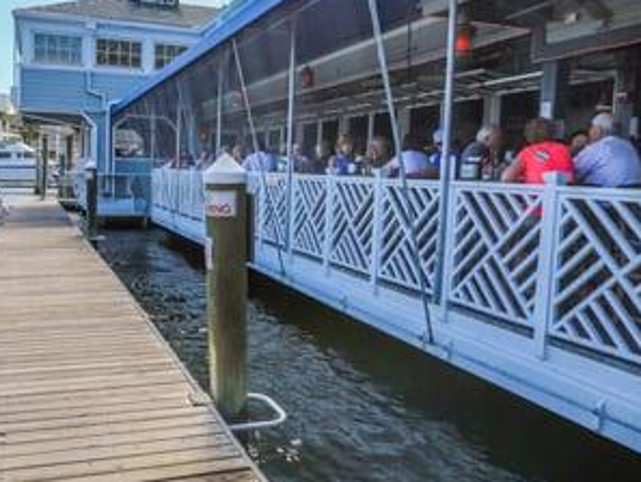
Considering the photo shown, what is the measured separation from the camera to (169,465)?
10.5ft

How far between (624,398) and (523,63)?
18.0ft

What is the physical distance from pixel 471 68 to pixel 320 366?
4.73 m

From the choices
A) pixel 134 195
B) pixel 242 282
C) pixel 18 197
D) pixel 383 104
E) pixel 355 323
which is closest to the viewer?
pixel 242 282

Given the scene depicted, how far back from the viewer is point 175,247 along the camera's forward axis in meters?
13.9

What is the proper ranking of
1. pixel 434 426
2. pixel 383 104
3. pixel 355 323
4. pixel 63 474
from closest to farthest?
1. pixel 63 474
2. pixel 434 426
3. pixel 355 323
4. pixel 383 104

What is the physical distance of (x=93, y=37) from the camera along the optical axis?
18447 mm

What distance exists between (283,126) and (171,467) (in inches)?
534

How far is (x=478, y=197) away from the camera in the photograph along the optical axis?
4707 millimetres

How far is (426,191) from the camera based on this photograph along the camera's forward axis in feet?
17.2

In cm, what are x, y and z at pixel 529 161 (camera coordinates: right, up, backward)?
(142, 56, -470)

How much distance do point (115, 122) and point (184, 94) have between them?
19.3ft

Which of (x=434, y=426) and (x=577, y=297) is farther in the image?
(x=434, y=426)

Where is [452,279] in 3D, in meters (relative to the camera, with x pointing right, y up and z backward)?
(0.94, -0.28, -4.91)

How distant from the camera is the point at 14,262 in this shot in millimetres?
9138

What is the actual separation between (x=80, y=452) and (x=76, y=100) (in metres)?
17.1

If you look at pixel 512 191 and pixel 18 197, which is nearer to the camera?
pixel 512 191

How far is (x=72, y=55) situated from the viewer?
1825cm

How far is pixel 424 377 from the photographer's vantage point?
19.8ft

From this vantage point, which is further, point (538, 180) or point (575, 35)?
point (575, 35)

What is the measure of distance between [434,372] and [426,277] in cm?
140

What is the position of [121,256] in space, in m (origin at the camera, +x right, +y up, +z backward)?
(-4.05, -0.30, -12.51)

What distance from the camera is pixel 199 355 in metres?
6.67
